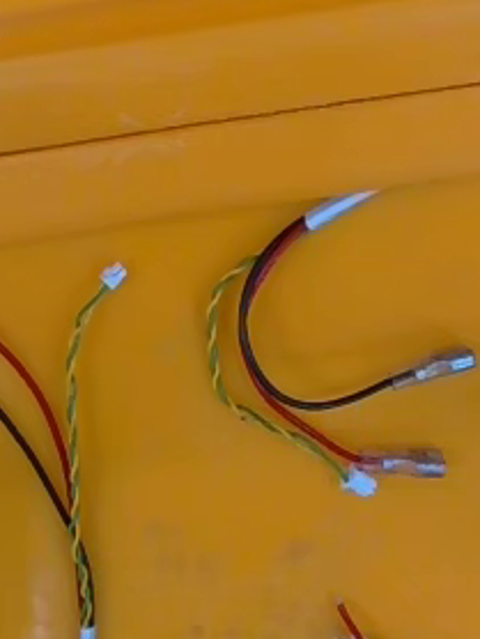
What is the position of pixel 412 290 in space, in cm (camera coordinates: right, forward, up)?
(4.3, 22.6, 0.7)

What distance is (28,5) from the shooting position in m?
0.201

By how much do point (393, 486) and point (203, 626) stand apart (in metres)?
0.069

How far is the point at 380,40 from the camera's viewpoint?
142 mm

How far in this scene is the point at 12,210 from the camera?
0.153m

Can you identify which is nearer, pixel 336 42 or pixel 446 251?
pixel 336 42

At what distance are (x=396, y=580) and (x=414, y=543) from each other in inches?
0.51

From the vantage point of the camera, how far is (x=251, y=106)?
14.6cm

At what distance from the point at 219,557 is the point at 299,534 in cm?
2.3

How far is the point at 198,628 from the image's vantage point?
265mm

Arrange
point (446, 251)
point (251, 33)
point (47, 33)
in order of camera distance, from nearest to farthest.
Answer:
1. point (251, 33)
2. point (47, 33)
3. point (446, 251)

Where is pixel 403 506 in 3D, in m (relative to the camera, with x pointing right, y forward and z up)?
(0.044, 0.249, -0.050)

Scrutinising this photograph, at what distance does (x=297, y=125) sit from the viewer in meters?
0.148

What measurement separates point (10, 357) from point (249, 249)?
0.068 metres

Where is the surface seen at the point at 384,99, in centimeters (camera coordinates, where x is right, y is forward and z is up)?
(2.4, 14.6, 3.6)

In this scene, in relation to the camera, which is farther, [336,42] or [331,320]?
[331,320]

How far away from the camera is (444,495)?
0.813ft

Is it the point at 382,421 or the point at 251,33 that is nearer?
the point at 251,33

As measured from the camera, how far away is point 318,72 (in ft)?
0.473

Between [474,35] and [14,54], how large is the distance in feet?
0.249

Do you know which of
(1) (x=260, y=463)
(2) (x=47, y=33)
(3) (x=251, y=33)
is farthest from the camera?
(1) (x=260, y=463)

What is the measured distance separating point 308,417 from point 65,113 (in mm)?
118

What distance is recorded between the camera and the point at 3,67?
0.144 meters
